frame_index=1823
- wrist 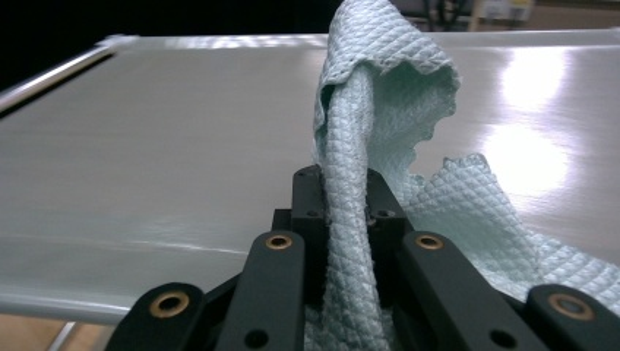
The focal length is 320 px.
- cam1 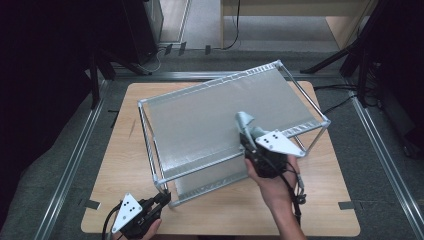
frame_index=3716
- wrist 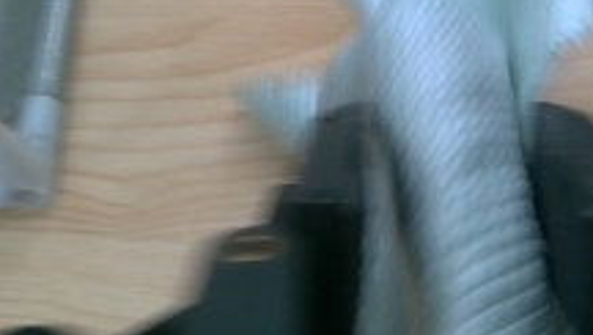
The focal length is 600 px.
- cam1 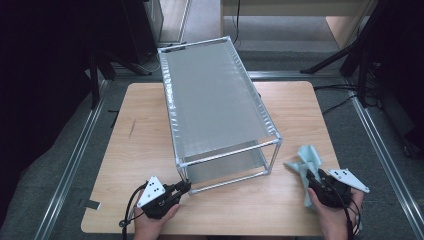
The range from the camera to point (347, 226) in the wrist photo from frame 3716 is 0.07 m.
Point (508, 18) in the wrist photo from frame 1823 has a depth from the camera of 1.34 m.
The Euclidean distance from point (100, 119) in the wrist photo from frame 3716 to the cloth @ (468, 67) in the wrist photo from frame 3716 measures 0.14 m.
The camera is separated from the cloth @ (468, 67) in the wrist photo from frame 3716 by 0.09 m.
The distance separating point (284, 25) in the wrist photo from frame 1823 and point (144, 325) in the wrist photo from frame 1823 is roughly 1.50 m.
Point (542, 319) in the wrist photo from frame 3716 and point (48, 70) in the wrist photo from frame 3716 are 0.19 m apart.
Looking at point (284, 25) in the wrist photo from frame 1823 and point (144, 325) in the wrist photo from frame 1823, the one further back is point (284, 25) in the wrist photo from frame 1823.
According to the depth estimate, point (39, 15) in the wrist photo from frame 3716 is 0.24 m from the camera.
